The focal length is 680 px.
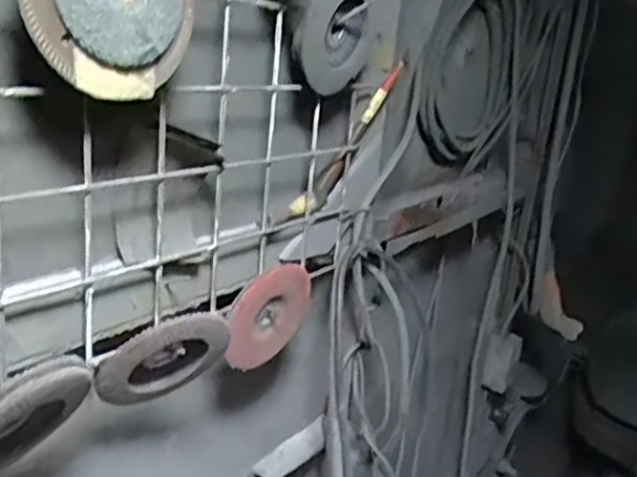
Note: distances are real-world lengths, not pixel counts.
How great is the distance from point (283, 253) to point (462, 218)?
40.5cm

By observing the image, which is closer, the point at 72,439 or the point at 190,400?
the point at 72,439

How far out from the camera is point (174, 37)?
1.195 ft

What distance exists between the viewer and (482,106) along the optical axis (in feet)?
3.234

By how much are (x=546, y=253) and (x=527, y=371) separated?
1.161 feet

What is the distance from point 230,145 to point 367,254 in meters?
0.180

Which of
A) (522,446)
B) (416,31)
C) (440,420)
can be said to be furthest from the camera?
(522,446)

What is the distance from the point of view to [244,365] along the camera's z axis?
1.715 feet

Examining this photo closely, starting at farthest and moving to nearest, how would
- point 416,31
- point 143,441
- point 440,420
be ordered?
point 440,420 > point 416,31 > point 143,441

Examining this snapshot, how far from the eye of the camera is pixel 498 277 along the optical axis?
113.0cm

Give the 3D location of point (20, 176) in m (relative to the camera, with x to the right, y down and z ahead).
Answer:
(-0.158, -0.033, 0.360)

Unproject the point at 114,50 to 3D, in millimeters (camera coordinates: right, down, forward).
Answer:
(-101, -94, 336)

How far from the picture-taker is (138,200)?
43.0 centimetres

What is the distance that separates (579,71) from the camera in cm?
110.2

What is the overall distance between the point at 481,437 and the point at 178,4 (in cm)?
111.8

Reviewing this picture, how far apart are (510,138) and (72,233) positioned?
2.578 ft

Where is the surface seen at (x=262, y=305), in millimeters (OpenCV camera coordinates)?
(-42, 50, 508)

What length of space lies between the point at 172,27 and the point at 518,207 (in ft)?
2.457

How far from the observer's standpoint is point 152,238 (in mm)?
435

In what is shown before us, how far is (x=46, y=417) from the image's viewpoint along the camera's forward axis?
0.371 metres

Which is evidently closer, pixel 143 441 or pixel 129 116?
pixel 129 116

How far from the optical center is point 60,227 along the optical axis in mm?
392
